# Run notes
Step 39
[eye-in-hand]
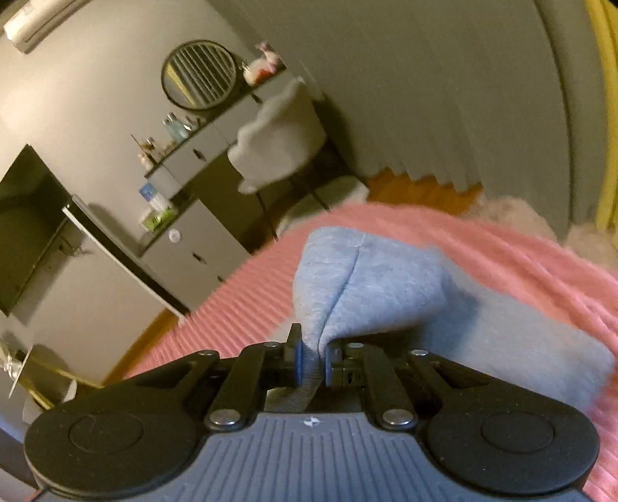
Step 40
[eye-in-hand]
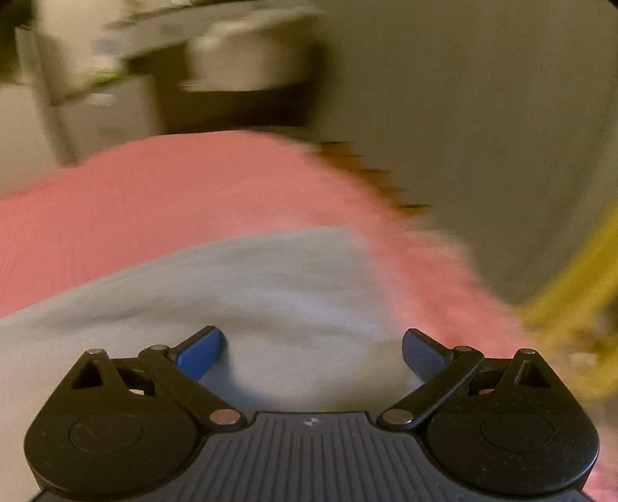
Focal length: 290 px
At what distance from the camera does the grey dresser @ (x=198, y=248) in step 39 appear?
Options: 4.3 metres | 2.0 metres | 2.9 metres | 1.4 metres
1.4 metres
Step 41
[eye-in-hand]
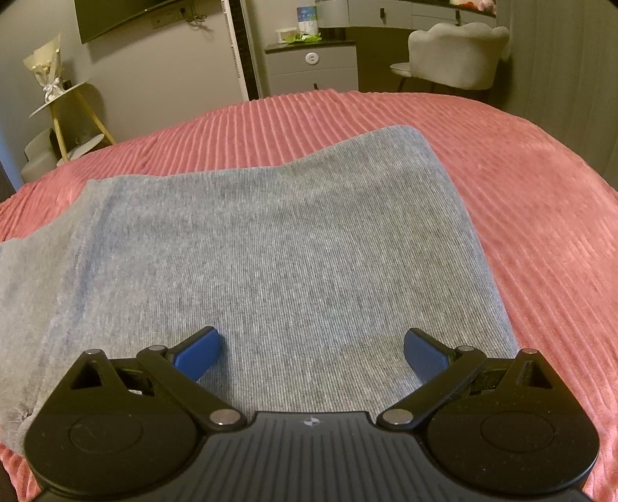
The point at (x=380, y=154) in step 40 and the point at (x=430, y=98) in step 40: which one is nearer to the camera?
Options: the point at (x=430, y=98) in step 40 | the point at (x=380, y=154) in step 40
the point at (x=430, y=98) in step 40
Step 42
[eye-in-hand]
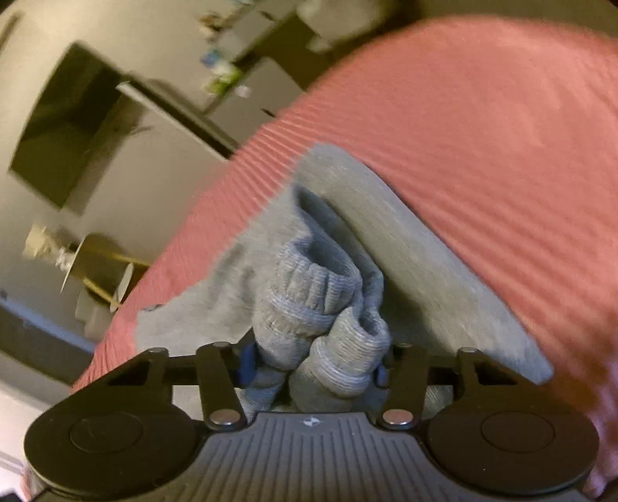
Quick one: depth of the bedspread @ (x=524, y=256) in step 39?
0.3 metres
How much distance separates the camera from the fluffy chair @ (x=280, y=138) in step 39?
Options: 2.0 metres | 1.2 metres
1.2 metres
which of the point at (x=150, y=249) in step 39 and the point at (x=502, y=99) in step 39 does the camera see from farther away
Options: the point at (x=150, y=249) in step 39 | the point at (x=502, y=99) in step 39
the point at (x=150, y=249) in step 39
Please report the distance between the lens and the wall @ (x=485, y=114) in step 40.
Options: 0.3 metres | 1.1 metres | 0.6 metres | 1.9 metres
0.6 metres
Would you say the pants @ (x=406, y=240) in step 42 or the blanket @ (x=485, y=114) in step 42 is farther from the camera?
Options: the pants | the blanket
the blanket
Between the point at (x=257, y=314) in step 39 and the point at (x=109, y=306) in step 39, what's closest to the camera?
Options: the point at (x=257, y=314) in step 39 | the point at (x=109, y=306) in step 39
the point at (x=257, y=314) in step 39
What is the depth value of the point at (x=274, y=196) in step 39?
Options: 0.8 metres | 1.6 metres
1.6 metres
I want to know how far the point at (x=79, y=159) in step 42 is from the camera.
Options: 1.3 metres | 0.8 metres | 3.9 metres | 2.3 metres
1.3 metres
